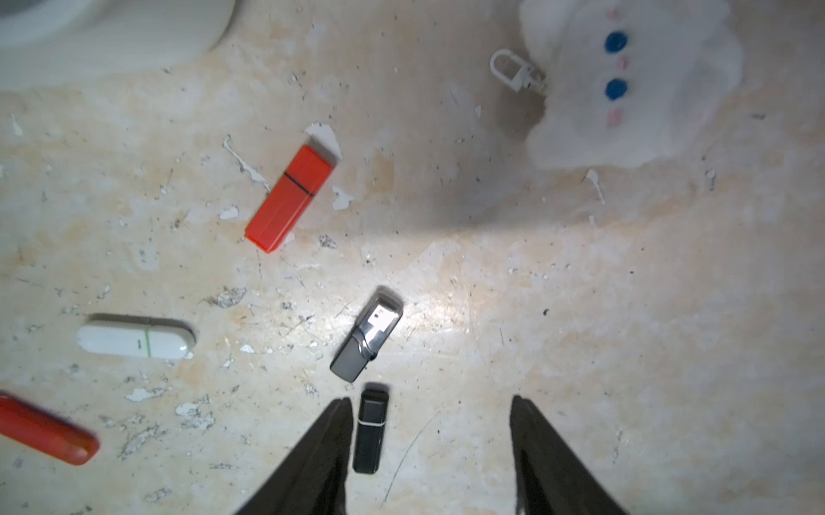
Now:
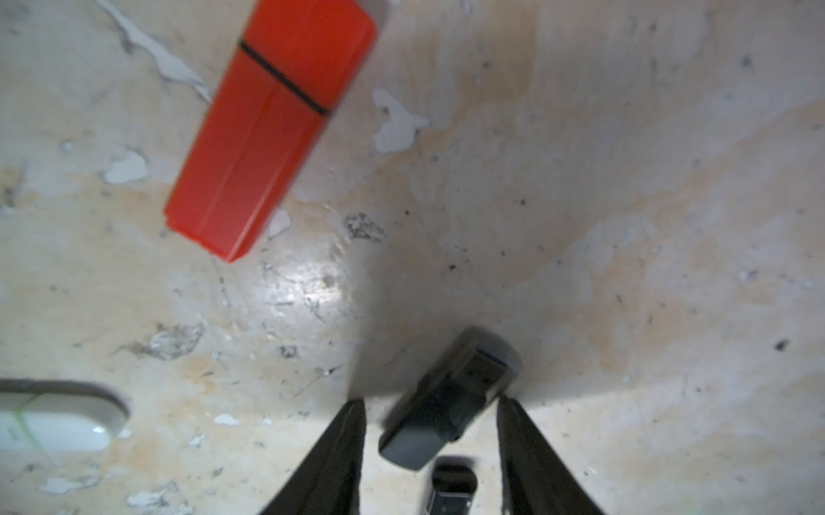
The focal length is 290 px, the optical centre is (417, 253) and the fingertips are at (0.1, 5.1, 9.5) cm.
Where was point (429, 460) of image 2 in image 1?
[358, 376]
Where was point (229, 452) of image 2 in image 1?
[245, 373]
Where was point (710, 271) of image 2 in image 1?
[492, 268]
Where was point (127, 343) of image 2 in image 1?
[206, 297]
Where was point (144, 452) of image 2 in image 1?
[196, 370]
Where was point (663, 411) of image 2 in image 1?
[494, 355]
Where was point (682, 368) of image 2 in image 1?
[497, 325]
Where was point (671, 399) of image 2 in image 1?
[497, 346]
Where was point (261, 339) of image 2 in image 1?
[273, 297]
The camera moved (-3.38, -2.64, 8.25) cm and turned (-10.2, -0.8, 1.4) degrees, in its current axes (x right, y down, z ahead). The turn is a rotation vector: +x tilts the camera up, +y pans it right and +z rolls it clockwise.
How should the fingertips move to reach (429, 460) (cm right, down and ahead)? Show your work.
Match in image 1: (358, 376)
Lens distortion: small
Without the rotation = (358, 376) rotated by (10.2, 0.8, -1.4) degrees = (368, 320)
Disparity in y = 320 − 460 = -140 px
Pixels from centre = 320 − 253 = 67 px
Depth = (focal length × move down − pixels from centre × move ahead) ÷ disparity = (290 × (-2.64) − 67 × 8.25) ÷ (-140) = (-765.6 − 552.75) ÷ (-140) = -1318.35 ÷ (-140) = 9.4 cm
Right of the camera ≈ 0.4 cm
Down from the camera ≈ 6.3 cm
From the fingertips = (right, down, depth) − fingertips = (0.4, 6.3, 9.4) − (0.1, 5.1, 9.5) = (0.3, 1.2, -0.1) cm
Would the fingertips close on that exact spot? maybe
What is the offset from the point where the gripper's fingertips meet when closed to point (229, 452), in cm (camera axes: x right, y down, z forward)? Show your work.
Match in image 1: (245, 373)
Lens distortion: small
Without the rotation = (245, 373) rotated by (10.2, 0.8, -1.4) degrees = (262, 319)
Disparity in y = 319 − 452 = -133 px
Pixels from centre = 319 − 253 = 66 px
Depth = (focal length × move down − pixels from centre × move ahead) ÷ disparity = (290 × (-2.64) − 66 × 8.25) ÷ (-133) = (-765.6 − 544.5) ÷ (-133) = -1310.1 ÷ (-133) = 9.9 cm
Right of the camera ≈ -6.4 cm
Down from the camera ≈ 6.3 cm
From the fingertips = (right, down, depth) − fingertips = (-6.4, 6.3, 9.9) − (0.1, 5.1, 9.5) = (-6.5, 1.2, 0.4) cm
Would the fingertips close on that exact spot? no
